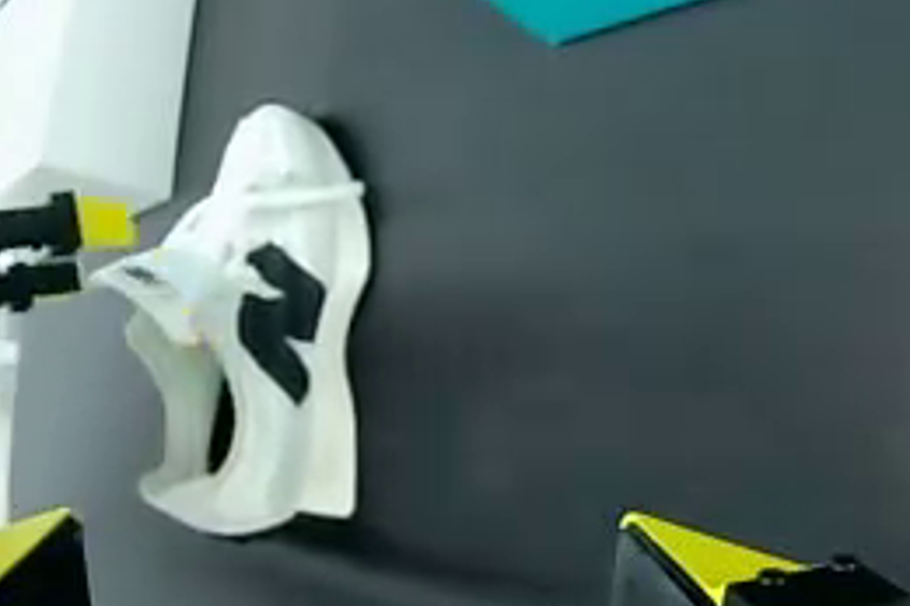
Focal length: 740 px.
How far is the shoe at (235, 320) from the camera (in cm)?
46.8
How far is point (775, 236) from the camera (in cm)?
29.4
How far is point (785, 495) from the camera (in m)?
0.267
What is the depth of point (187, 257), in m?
0.426
